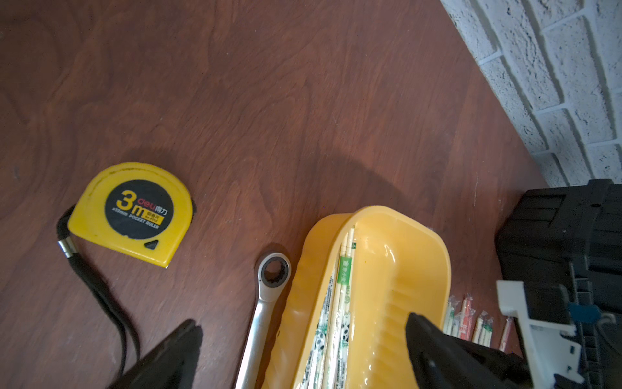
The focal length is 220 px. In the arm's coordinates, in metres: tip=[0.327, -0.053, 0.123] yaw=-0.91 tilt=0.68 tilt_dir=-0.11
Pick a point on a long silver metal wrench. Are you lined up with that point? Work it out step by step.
Long silver metal wrench: pixel (273, 272)
Spot straight below the gripper: (245, 259)
Offset right in the image ≈ 0.025 m
Offset up in the image ≈ -0.014 m
Image right, in the arm's axes = (cos(yaw), sin(yaw)) = (cos(-0.91), sin(-0.91)) = (0.614, -0.790)
Image up, in the arm's axes = (-sin(yaw), cos(yaw)) = (0.790, 0.614)
Move = offset right * image right + offset up * image up = 0.025 * (0.614, -0.790) + (-0.014) * (0.790, 0.614) = (0.004, -0.028) m
Target = tip + move = (0.327, -0.053) + (0.004, -0.028) = (0.331, -0.081) m
Length of the move = sqrt(0.004^2 + (-0.028)^2) = 0.028 m
Lined up (within 0.02 m)? 0.028 >= 0.02, so no
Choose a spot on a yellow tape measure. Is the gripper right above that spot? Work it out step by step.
Yellow tape measure: pixel (134, 209)
Spot straight below the gripper: (245, 259)
Offset right in the image ≈ -0.073 m
Offset up in the image ≈ 0.044 m
Image right, in the arm's axes = (cos(yaw), sin(yaw)) = (cos(-0.91), sin(-0.91)) = (0.614, -0.790)
Image up, in the arm's axes = (-sin(yaw), cos(yaw)) = (0.790, 0.614)
Move = offset right * image right + offset up * image up = -0.073 * (0.614, -0.790) + 0.044 * (0.790, 0.614) = (-0.010, 0.085) m
Target = tip + move = (0.327, -0.053) + (-0.010, 0.085) = (0.317, 0.032) m
Length of the move = sqrt((-0.010)^2 + 0.085^2) = 0.086 m
Lined up (within 0.02 m)? 0.086 >= 0.02, so no
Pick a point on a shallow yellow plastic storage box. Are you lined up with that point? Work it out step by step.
Shallow yellow plastic storage box: pixel (402, 270)
Spot straight below the gripper: (245, 259)
Offset right in the image ≈ 0.181 m
Offset up in the image ≈ -0.033 m
Image right, in the arm's axes = (cos(yaw), sin(yaw)) = (cos(-0.91), sin(-0.91)) = (0.614, -0.790)
Image up, in the arm's axes = (-sin(yaw), cos(yaw)) = (0.790, 0.614)
Move = offset right * image right + offset up * image up = 0.181 * (0.614, -0.790) + (-0.033) * (0.790, 0.614) = (0.085, -0.163) m
Target = tip + move = (0.327, -0.053) + (0.085, -0.163) = (0.412, -0.216) m
Length of the move = sqrt(0.085^2 + (-0.163)^2) = 0.184 m
Lined up (within 0.02 m)? 0.184 >= 0.02, so no
